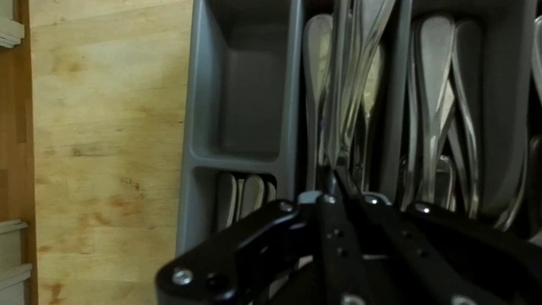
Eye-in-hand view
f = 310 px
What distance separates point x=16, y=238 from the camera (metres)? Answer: That's 1.380 metres.
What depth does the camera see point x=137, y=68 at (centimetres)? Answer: Approximately 26.7 centimetres.
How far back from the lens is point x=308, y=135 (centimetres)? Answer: Somewhere near 20.7 centimetres.
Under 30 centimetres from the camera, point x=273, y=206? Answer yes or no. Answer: yes
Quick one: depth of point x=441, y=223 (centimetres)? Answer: Close to 11.1 centimetres.
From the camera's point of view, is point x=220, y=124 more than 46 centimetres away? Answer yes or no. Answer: no
